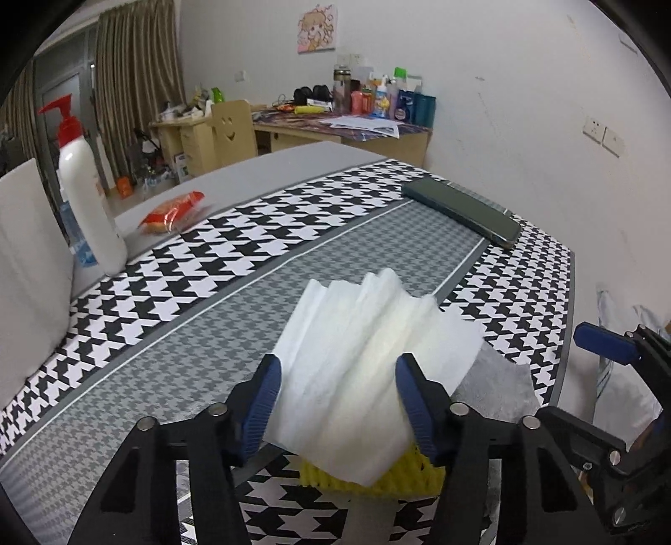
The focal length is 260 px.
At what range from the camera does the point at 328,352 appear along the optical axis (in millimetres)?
124

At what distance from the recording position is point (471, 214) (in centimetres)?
26.9

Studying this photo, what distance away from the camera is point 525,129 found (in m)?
0.611

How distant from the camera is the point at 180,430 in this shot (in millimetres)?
65

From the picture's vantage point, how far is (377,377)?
11.3cm

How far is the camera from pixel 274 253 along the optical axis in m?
0.218

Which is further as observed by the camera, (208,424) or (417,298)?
(417,298)

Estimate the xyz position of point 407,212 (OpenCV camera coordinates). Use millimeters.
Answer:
(81, -92, 282)

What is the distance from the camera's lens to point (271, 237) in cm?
23.3

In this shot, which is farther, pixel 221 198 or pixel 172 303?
pixel 221 198

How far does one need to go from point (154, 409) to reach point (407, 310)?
16.3 centimetres

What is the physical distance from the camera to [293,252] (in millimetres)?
218

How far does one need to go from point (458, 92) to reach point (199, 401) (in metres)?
1.161

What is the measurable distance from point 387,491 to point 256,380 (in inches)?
2.97

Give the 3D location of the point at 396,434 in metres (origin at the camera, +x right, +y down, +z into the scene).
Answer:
(0.025, 0.061, 0.097)

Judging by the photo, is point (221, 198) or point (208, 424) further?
point (221, 198)

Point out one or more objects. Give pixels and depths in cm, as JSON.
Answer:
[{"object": "yellow ribbed sponge", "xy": [414, 476], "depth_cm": 8.9}]

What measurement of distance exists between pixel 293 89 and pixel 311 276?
1610 millimetres
